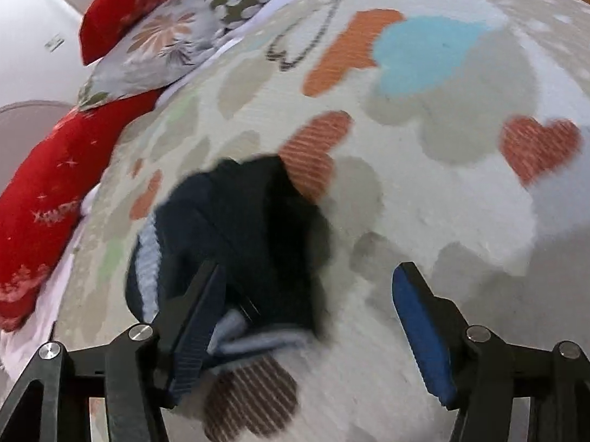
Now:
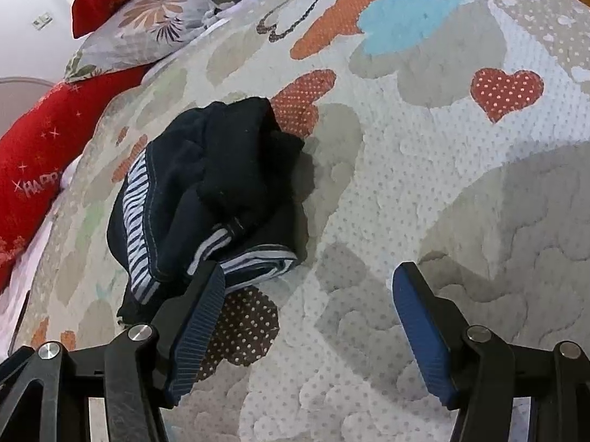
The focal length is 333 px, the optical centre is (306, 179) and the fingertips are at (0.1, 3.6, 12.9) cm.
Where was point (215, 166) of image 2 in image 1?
[225, 240]
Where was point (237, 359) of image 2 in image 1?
[259, 431]
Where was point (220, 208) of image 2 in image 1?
[232, 287]
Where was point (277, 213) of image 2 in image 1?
[292, 291]
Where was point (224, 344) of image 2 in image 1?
[246, 415]
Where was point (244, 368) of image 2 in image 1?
[267, 441]
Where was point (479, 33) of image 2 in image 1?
[507, 70]
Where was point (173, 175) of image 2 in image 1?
[183, 252]
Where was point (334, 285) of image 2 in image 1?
[353, 369]
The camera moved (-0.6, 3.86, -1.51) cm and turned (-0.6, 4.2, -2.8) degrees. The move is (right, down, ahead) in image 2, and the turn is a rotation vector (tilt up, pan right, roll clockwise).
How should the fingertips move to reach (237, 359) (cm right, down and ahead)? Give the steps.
Same point in image 1: (259, 431)
Lens distortion: too large to triangulate
Estimated depth: about 15.9 cm
Right of the camera: about -3.8 cm
Down from the camera: about 9.7 cm
From the fingertips = (right, down, depth) - fingertips = (-3.8, 9.7, 15.9) - (0.1, 3.6, 12.9) = (-3.9, 6.1, 3.0) cm
Is that point where the fingertips would close? no
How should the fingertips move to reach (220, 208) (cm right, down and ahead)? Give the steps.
Same point in image 1: (232, 287)
Lens distortion: too large to triangulate
Estimated depth: about 17.4 cm
Right of the camera = (x - centre x) * depth / focal length = (220 - 306) * 17.4 / 333 = -4.5 cm
Down from the camera = (y - centre y) * depth / focal length = (208 - 179) * 17.4 / 333 = 1.5 cm
From the fingertips = (right, down, depth) - fingertips = (-4.5, 1.5, 17.4) - (0.1, 3.6, 12.9) = (-4.6, -2.1, 4.5) cm
Is that point where the fingertips would close? no
